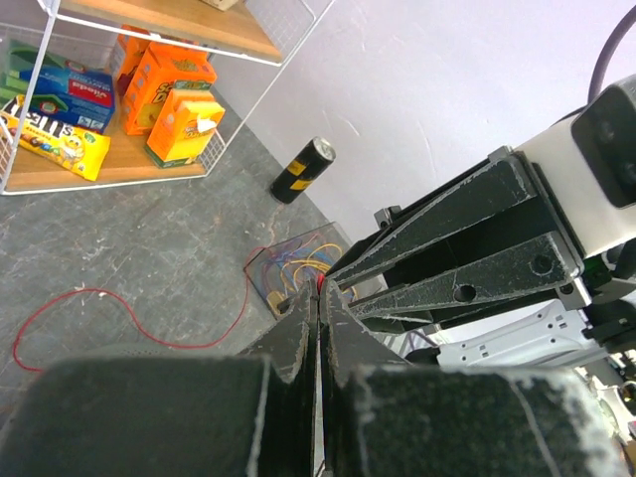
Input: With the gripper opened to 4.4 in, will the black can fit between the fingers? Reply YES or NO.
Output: YES
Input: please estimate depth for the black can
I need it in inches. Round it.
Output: About 28 in from the camera.
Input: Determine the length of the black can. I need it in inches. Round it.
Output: Somewhere around 6 in.
